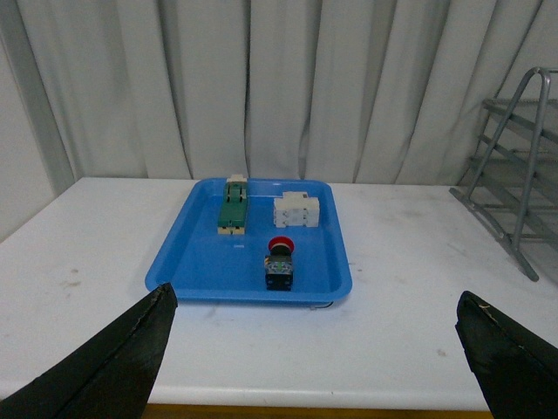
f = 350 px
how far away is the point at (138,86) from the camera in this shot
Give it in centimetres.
60.7 cm
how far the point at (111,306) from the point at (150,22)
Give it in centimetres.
43.8 cm
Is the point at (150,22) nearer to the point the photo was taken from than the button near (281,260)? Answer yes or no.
no
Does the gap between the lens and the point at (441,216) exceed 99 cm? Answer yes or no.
no
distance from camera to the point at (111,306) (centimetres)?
43.5 cm
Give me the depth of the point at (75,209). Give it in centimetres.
63.2 cm
